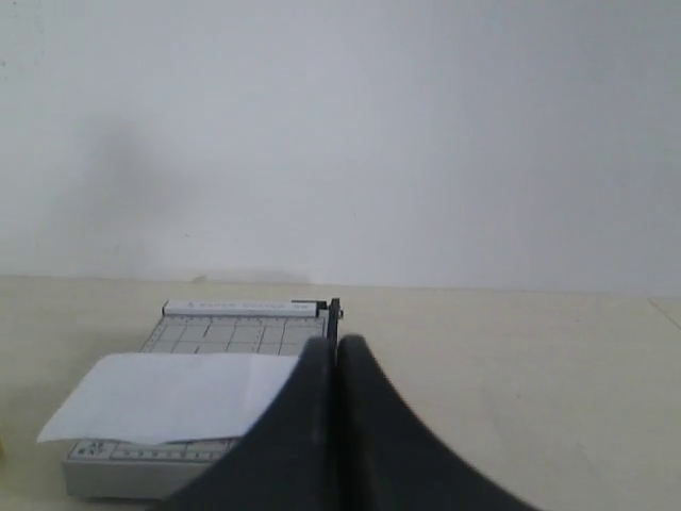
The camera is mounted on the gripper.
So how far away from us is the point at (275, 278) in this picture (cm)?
71.6
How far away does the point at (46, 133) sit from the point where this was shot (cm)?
66.5
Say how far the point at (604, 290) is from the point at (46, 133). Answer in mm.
737
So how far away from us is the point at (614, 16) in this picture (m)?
0.567
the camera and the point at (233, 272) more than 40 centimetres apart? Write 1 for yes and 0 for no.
1
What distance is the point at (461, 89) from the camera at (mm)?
606
